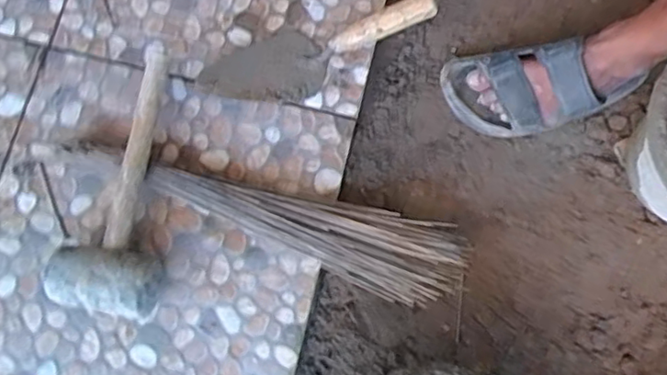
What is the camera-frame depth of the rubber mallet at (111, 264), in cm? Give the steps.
Opposite edges: (153, 43), (93, 311)
Physical size across the view ≈ 32.0 cm
Size in the image = √((153 − 93)² + (311 − 43)²) = 275 px
Focal length ≈ 620 px
Distance = focal length × physical size ÷ size in the image = 620 × 32.0 ÷ 275 = 72.1 cm
